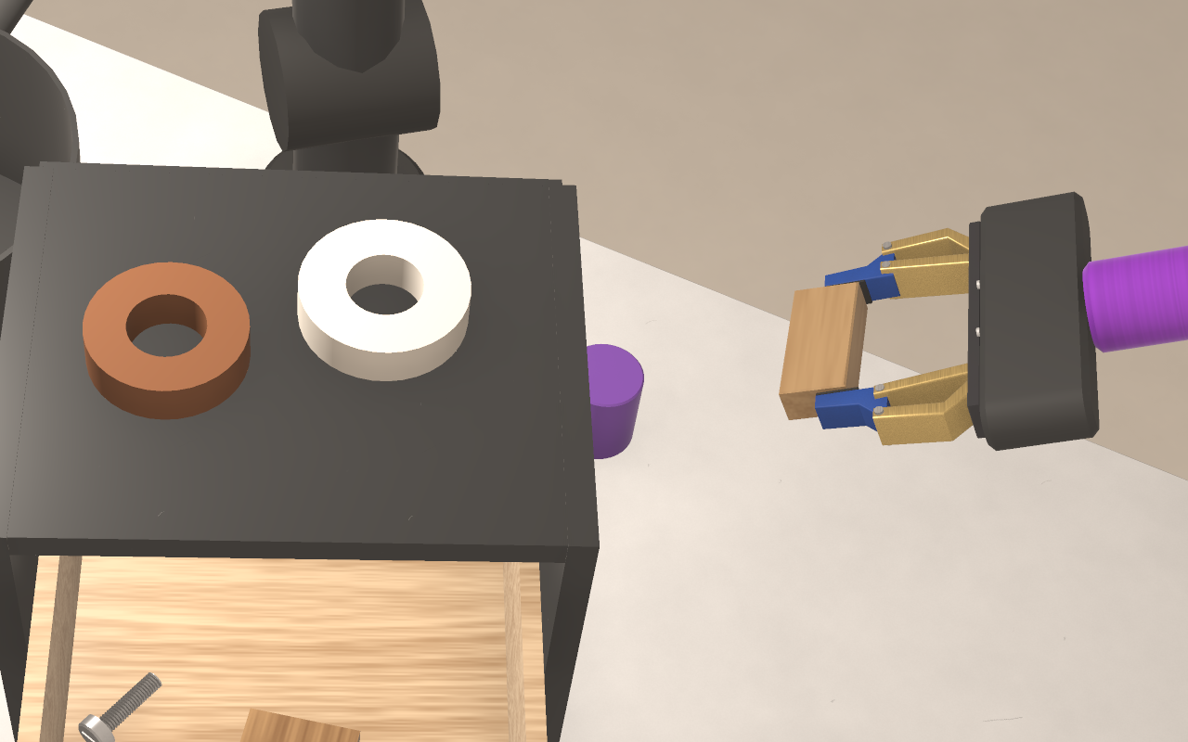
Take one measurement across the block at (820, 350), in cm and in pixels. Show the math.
True size ≈ 3.7 cm
Edges: (786, 346), (862, 355)
Apparent size = √((862 - 786)² + (355 - 346)²) = 77 px
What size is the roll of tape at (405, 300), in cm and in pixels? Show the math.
True size ≈ 7.0 cm
Edges: (298, 300), (470, 300)
Apparent size = 470 - 298 = 172 px
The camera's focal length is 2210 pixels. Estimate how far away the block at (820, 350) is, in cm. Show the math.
Distance from the camera = focal length × true size / apparent size = 2210 × 3.7 / 77 = 106.2 cm
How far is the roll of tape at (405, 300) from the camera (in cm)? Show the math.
Distance from the camera = focal length × true size / apparent size = 2210 × 7.0 / 172 = 89.9 cm
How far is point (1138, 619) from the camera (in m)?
1.136
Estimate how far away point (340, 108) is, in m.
1.104
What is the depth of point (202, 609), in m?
0.943
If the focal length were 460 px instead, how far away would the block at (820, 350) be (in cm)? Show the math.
Distance from the camera = focal length × true size / apparent size = 460 × 3.7 / 77 = 22.1 cm
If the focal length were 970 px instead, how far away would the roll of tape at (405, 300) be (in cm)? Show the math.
Distance from the camera = focal length × true size / apparent size = 970 × 7.0 / 172 = 39.5 cm
